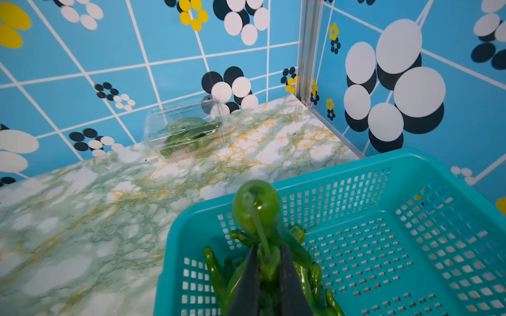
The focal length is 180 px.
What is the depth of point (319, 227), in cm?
28.4
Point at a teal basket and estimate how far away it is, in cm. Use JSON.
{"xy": [408, 234], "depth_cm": 26.9}
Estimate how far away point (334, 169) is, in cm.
23.8
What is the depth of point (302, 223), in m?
0.271
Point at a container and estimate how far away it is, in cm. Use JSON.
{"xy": [183, 128], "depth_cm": 37.8}
